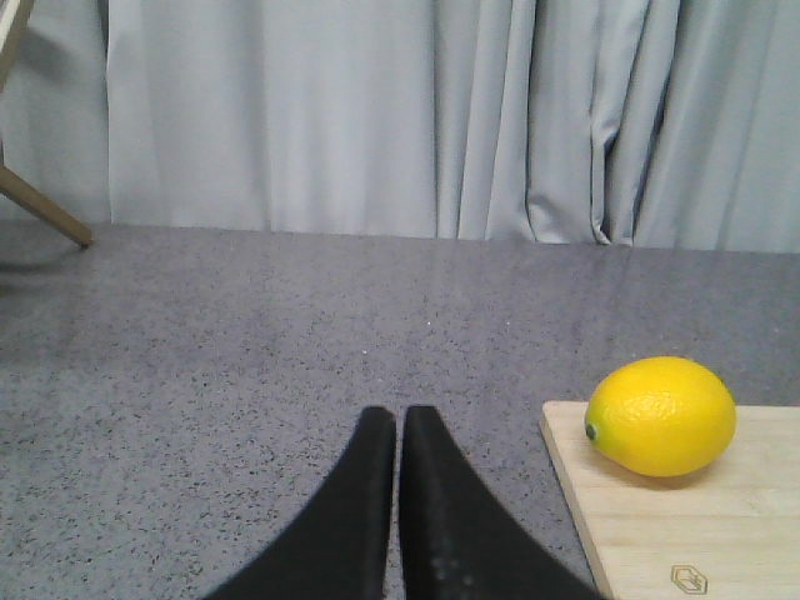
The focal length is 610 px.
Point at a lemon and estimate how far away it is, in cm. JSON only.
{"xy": [663, 413], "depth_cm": 33.3}
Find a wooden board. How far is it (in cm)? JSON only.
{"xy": [713, 531], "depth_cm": 32.9}
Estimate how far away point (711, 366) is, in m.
0.506
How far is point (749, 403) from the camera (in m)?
0.464
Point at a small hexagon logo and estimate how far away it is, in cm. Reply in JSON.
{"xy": [688, 578], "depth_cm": 30.2}
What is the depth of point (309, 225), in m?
0.727
